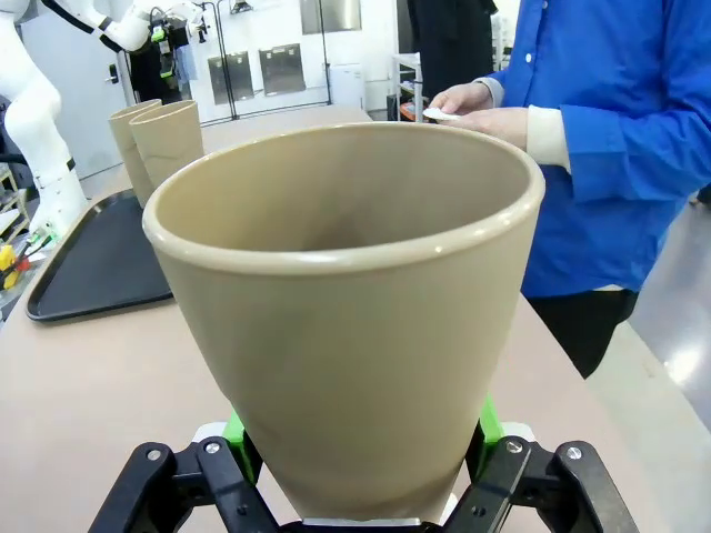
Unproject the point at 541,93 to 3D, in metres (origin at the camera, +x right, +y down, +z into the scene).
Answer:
(0.239, -0.244, 0.462)

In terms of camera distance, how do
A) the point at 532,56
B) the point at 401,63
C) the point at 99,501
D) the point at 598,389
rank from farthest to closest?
the point at 401,63 > the point at 598,389 > the point at 532,56 > the point at 99,501

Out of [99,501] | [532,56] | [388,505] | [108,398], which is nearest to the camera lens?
[388,505]

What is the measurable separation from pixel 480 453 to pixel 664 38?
19.98 inches

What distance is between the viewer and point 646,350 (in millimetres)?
1338

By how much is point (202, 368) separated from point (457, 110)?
19.28 inches

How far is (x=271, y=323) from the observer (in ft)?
0.195

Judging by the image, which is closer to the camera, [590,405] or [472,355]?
[472,355]

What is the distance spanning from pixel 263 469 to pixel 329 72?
13.195 feet

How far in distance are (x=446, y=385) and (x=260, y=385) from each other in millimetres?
34

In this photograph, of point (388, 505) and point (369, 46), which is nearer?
point (388, 505)

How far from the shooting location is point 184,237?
3.40 inches

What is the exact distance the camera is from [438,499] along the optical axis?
0.112m

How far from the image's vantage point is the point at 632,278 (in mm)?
485

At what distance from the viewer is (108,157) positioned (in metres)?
3.561

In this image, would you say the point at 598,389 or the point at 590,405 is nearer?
the point at 590,405

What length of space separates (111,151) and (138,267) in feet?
13.559

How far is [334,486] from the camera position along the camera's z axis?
92 mm

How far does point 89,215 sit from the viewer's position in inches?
21.97

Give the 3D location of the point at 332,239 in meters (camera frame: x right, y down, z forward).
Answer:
(-0.009, -0.012, 0.125)

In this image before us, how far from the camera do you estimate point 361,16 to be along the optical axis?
136.00 inches

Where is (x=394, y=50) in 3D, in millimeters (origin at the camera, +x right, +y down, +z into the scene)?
(344, -2364, 3740)

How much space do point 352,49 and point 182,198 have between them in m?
4.221
